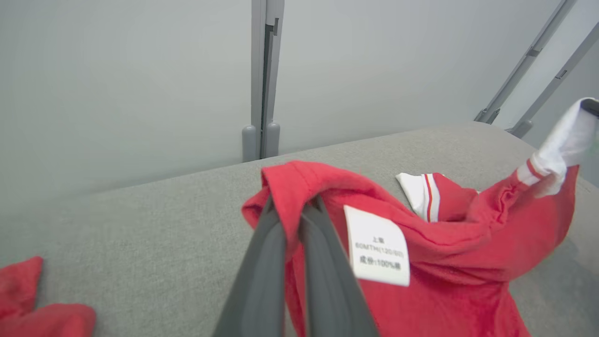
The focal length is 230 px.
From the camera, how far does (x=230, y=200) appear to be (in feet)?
0.98

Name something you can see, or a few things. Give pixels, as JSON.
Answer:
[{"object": "label", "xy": [376, 246]}]

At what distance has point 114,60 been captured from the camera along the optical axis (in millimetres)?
412

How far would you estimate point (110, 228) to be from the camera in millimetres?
250

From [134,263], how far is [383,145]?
42.1 cm

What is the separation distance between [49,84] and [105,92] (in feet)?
0.28

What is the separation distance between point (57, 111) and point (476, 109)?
4.742 feet

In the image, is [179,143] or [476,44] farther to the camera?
[476,44]

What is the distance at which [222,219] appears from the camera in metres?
0.27

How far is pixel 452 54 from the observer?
74.6cm

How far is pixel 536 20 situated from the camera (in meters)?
0.81

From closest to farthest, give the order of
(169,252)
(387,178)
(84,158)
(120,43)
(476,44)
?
(169,252) → (387,178) → (120,43) → (84,158) → (476,44)

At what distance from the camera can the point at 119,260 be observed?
0.730ft

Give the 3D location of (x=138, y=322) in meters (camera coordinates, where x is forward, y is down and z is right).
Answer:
(0.186, 0.134, -0.134)

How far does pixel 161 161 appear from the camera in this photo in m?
0.60

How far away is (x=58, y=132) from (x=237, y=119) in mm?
371

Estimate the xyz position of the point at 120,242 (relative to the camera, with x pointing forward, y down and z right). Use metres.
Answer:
(0.238, 0.085, -0.189)

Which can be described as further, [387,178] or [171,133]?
[171,133]
